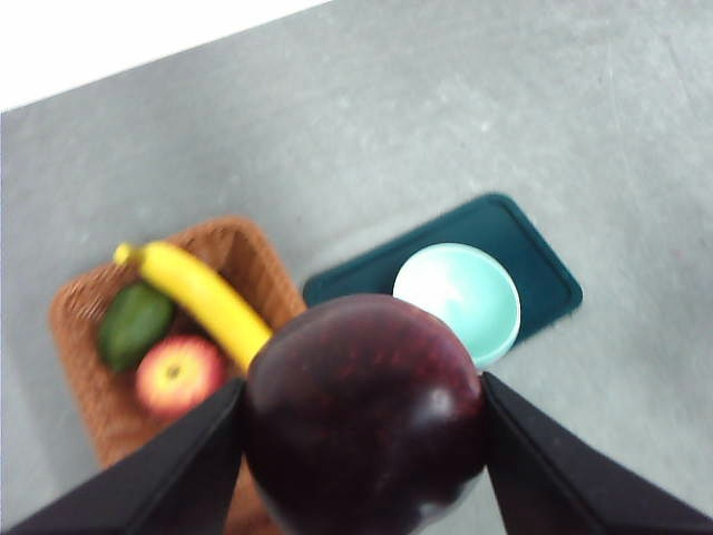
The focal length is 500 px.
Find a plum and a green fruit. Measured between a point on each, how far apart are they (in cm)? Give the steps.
Plum: at (364, 414), depth: about 9.5 cm
Green fruit: at (134, 323), depth: about 43.8 cm
Gap across the image: about 20.0 cm
Depth gap = 43.8 - 9.5 = 34.3 cm
Distance = sqrt(gap across the image^2 + depth gap^2) = sqrt(20.0^2 + 34.3^2) = 39.7 cm
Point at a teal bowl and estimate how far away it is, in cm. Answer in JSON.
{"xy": [458, 295], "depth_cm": 52.9}
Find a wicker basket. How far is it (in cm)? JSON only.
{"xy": [105, 401], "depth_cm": 42.0}
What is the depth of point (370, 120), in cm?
62.9
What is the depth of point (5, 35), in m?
0.510
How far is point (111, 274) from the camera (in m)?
0.458
